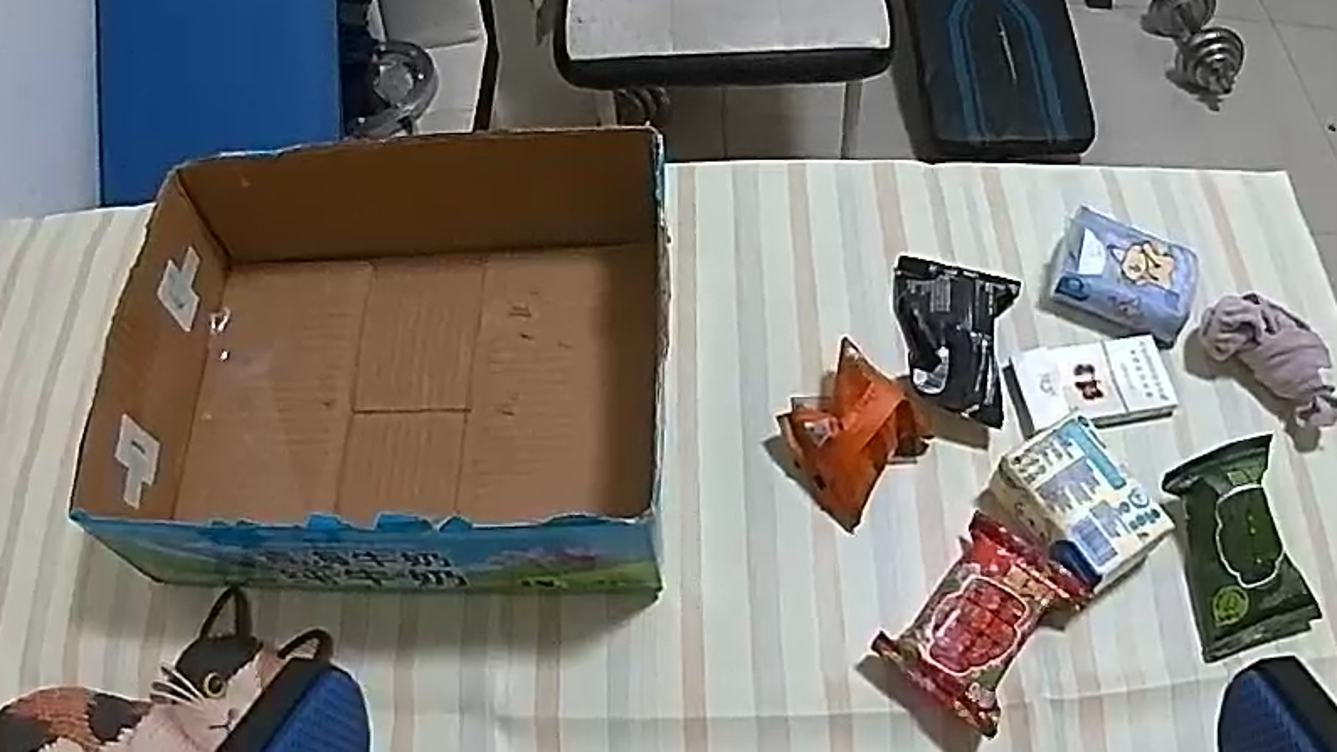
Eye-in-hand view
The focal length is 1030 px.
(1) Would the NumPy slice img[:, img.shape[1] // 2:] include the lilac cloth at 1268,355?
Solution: Yes
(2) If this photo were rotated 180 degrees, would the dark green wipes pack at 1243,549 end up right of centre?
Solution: No
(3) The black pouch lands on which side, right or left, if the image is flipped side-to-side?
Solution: Left
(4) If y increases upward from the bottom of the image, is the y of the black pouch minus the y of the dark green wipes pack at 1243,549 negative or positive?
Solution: Positive
